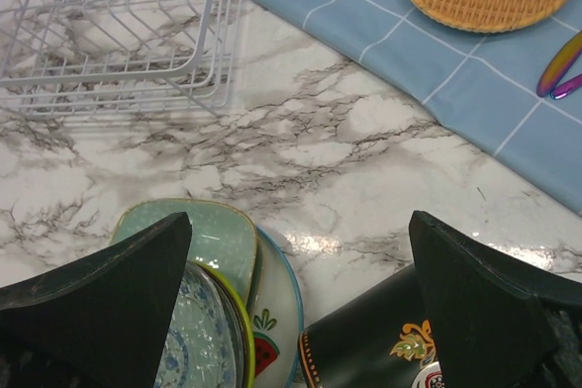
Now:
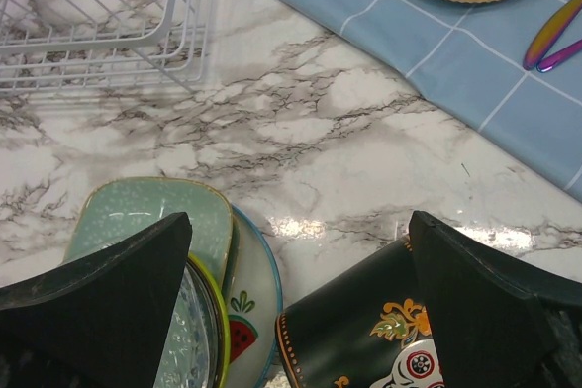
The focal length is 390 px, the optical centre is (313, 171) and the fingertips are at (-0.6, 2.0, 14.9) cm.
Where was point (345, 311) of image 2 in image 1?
[366, 331]
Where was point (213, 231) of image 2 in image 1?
[238, 250]
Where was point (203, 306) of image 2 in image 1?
[230, 323]
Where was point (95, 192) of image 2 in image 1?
[127, 212]
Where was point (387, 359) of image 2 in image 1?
[406, 378]
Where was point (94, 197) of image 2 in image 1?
[126, 217]
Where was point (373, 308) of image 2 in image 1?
[392, 328]
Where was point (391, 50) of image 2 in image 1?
[408, 78]
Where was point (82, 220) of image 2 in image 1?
[114, 238]
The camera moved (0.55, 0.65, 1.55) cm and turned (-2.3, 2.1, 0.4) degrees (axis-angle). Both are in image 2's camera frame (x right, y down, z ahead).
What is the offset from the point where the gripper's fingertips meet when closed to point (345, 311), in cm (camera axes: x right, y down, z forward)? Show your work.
Same point in image 1: (366, 331)
Lens distortion: small
Without the rotation = (366, 331) rotated by (2.3, -2.1, -0.4) degrees = (352, 312)
Disparity in x = 352 - 345 = 7 px, too small to triangulate
Estimated depth ≈ 23.3 cm
Right of the camera = (x - centre x) × depth / focal length = (345 - 313) × 23.3 / 390 = 1.9 cm
Down from the camera = (y - centre y) × depth / focal length = (311 - 171) × 23.3 / 390 = 8.4 cm
From the fingertips = (right, down, depth) - fingertips = (1.9, 8.4, 23.3) - (-0.6, 2.0, 14.9) = (2.5, 6.4, 8.4) cm
Would the fingertips close on that exact spot? no
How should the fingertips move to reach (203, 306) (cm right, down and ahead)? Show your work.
Same point in image 1: (230, 323)
Lens distortion: small
Without the rotation = (230, 323) rotated by (2.3, -2.1, -0.4) degrees = (217, 307)
Disparity in x = 217 - 203 = 14 px
Pixels from centre = 217 - 313 = -96 px
Depth = (focal length × move right - pixels from centre × move ahead) / disparity = (390 × 0.55 - (-96) × 1.55) / 14 = (214.5 - (-148.8)) / 14 = 363.3 / 14 = 25.9 cm
Right of the camera = (x - centre x) × depth / focal length = (203 - 313) × 25.9 / 390 = -7.3 cm
Down from the camera = (y - centre y) × depth / focal length = (306 - 171) × 25.9 / 390 = 9.0 cm
From the fingertips = (right, down, depth) - fingertips = (-7.3, 9.0, 25.9) - (-0.6, 2.0, 14.9) = (-6.7, 7.0, 11.0) cm
Would the fingertips close on that exact spot? no
